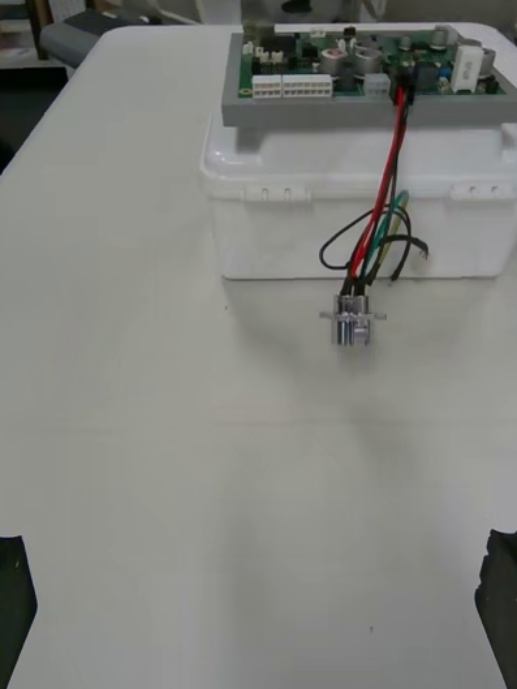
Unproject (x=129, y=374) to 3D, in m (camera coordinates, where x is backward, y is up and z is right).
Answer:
(-0.352, -0.020, -0.088)

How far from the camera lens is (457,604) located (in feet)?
0.822

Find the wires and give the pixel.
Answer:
[384,199]

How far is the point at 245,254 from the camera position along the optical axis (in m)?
0.401

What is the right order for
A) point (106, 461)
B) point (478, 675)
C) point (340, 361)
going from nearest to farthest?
point (478, 675) < point (106, 461) < point (340, 361)

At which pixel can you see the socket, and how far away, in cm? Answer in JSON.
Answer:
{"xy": [353, 323], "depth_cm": 32.7}

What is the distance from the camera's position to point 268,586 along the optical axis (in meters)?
0.259

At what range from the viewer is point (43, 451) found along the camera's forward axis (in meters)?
0.313

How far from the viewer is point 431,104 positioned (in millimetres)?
310

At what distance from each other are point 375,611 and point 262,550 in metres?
0.062

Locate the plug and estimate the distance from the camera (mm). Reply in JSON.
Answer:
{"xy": [404, 77], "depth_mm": 312}

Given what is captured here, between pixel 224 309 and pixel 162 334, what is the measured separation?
51 mm

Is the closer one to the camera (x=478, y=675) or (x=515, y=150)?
(x=478, y=675)

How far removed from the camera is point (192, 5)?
63.71 inches

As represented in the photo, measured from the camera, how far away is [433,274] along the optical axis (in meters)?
0.414

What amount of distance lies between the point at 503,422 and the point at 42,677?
283 mm

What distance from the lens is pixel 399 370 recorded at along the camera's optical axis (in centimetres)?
35.0

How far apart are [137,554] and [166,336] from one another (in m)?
0.156

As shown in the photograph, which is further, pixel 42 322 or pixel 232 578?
pixel 42 322

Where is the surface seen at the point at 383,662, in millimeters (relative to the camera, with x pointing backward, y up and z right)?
(-236, -144, 57)
